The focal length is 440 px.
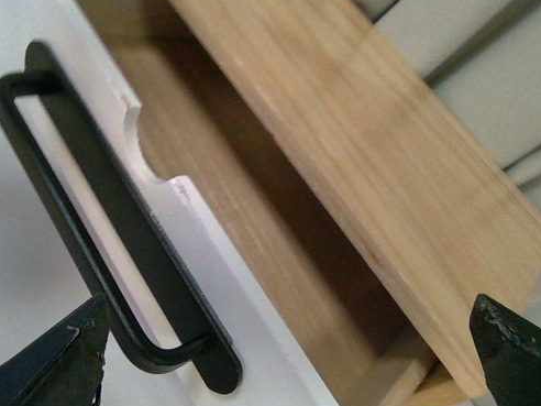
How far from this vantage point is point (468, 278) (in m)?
0.256

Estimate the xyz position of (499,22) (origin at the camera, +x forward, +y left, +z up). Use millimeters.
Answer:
(416, -212, 167)

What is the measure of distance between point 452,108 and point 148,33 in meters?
0.300

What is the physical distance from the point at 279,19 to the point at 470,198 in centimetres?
19.7

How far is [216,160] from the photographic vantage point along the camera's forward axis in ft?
1.039

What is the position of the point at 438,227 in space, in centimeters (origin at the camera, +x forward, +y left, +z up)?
(27.3, -10.2, -1.5)

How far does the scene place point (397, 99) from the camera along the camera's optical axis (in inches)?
14.85

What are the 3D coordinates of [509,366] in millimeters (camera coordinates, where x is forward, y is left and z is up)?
(89, -47, -33)

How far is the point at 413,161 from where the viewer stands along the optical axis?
0.316 meters

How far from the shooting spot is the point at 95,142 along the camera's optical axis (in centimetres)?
20.6

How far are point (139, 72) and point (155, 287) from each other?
19.7cm

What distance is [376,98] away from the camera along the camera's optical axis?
0.349 metres

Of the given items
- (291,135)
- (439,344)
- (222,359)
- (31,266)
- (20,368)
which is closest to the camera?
(20,368)

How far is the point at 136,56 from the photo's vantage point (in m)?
0.334

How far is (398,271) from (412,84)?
0.875 ft

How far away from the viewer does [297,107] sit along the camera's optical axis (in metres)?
0.259

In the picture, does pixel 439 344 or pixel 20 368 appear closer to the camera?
pixel 20 368

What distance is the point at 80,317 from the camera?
0.283 ft

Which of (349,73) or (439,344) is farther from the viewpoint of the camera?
(349,73)

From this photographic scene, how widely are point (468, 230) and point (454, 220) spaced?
15mm

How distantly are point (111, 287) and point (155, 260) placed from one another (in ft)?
0.079

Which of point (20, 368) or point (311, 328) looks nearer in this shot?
point (20, 368)

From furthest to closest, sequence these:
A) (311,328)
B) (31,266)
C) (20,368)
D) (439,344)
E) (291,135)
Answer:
(31,266) > (311,328) > (291,135) > (439,344) > (20,368)
